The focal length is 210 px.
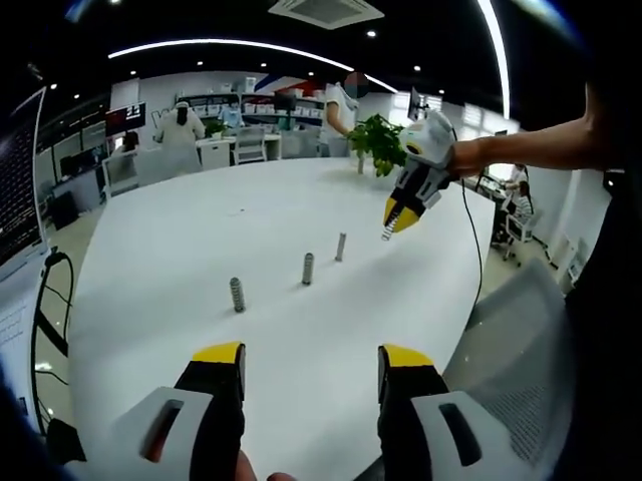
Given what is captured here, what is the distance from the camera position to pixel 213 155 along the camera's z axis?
8.085ft

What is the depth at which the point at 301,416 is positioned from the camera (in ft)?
0.567

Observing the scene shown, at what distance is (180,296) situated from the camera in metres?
0.287

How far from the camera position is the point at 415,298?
1.114 ft

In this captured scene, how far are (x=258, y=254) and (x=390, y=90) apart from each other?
6.690 meters

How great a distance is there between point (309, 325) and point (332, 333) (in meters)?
0.034

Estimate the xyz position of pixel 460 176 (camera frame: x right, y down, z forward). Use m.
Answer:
(0.240, -0.122, 0.276)

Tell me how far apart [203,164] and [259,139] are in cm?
90.8

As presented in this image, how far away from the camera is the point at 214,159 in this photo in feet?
8.206

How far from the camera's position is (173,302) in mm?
274

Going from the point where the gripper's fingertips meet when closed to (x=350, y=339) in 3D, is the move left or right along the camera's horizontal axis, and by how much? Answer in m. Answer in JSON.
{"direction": "right", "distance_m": 0.043}

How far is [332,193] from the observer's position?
75.0 centimetres

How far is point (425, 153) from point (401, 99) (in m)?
6.473

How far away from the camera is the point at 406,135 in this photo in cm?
24.6

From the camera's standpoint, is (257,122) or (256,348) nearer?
(256,348)

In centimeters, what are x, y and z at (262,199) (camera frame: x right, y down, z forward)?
(-16.9, -15.9, 64.3)

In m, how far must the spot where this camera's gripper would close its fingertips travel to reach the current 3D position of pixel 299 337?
0.158

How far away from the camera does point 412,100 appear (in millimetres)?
1546

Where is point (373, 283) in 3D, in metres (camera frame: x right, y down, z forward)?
(0.103, 0.059, 0.366)

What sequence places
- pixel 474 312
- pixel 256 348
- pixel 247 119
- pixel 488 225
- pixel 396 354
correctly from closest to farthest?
pixel 396 354 < pixel 256 348 < pixel 474 312 < pixel 488 225 < pixel 247 119

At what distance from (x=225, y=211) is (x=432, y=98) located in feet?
20.909

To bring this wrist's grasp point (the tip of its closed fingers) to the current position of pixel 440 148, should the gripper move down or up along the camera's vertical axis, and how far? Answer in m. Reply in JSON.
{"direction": "up", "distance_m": 0.198}

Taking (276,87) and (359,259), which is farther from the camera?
(276,87)

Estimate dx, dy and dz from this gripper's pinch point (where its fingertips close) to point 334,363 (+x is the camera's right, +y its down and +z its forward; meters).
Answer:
(0.019, 0.080, 0.118)

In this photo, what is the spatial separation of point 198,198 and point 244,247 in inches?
14.36

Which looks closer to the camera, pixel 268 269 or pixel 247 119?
pixel 268 269

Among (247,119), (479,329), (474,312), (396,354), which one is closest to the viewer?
(396,354)
